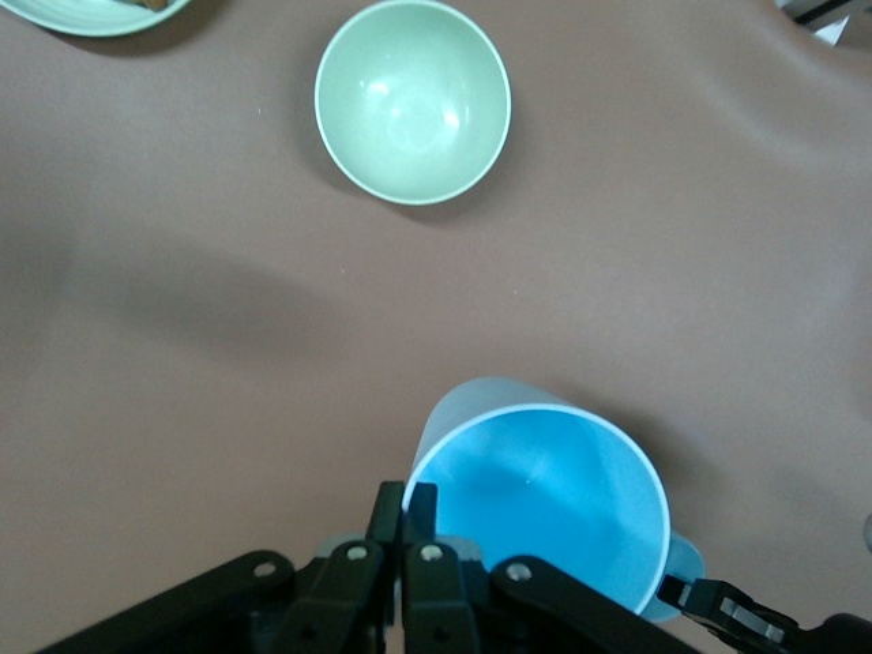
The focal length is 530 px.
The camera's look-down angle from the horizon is 79°.
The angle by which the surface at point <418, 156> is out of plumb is 72°.
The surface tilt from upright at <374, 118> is 77°.
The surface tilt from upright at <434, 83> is 73°.
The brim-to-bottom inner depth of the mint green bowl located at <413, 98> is 4.1 cm.
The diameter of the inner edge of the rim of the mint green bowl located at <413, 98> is 12.7 cm.
